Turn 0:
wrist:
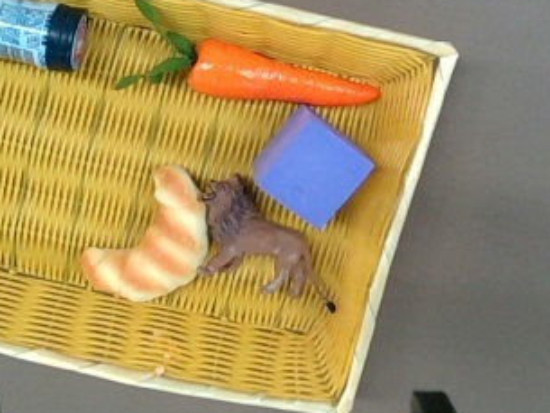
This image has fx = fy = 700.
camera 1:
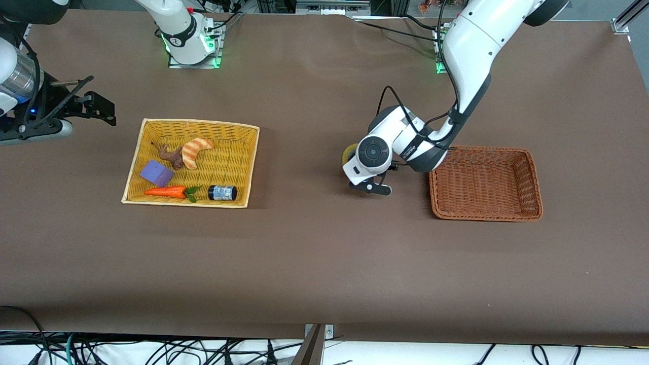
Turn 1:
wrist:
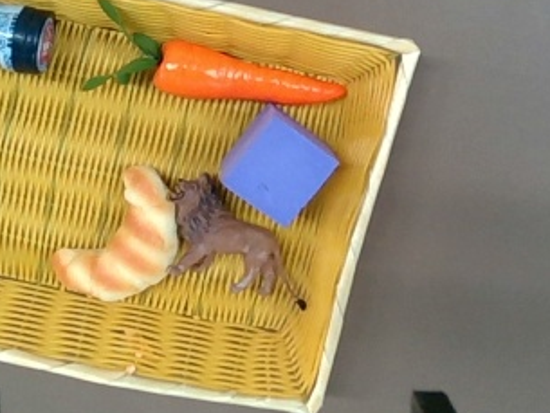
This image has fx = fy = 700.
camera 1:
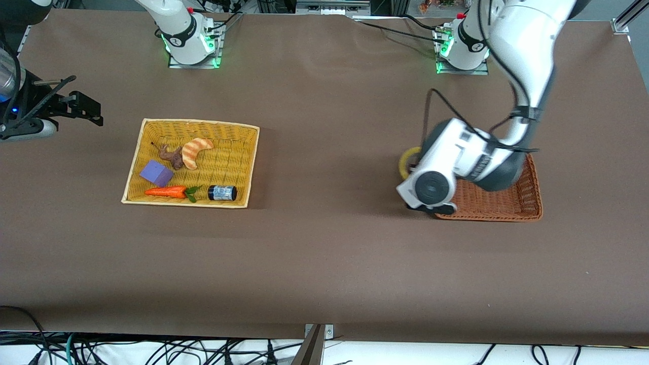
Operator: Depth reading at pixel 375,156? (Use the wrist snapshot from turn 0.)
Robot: 53.7 cm
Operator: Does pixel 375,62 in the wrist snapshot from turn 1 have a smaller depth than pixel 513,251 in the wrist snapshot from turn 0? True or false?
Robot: true
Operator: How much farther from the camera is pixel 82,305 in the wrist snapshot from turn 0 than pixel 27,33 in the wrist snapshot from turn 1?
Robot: 9.2 cm
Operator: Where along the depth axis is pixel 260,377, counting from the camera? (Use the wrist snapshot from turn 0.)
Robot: 55.0 cm
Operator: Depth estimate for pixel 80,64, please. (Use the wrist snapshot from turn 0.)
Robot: 52.5 cm
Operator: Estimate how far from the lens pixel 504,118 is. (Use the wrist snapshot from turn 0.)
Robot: 55.0 cm
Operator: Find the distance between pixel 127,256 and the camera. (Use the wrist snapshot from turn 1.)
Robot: 54.2 cm
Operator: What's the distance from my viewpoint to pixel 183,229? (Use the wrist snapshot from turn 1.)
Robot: 54.4 cm
